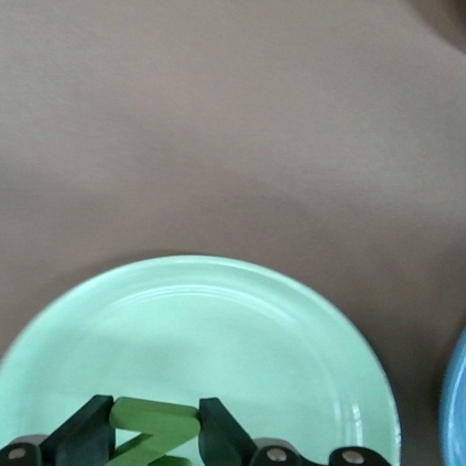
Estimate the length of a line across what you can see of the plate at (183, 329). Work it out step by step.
True span ≈ 16.7 cm
Opposite edges: (6, 354), (378, 363)
Span in pixels = sqrt((378 - 6)^2 + (363 - 354)^2) = 372 px
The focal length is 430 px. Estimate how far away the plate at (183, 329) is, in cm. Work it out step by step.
Depth = focal length * true span / span in pixels = 430 * 16.7 / 372 = 19.3 cm
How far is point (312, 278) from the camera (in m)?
0.217
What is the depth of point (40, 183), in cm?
20.9
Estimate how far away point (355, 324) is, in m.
0.220
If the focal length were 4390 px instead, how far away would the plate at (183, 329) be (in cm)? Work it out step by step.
Depth = focal length * true span / span in pixels = 4390 * 16.7 / 372 = 197.1 cm
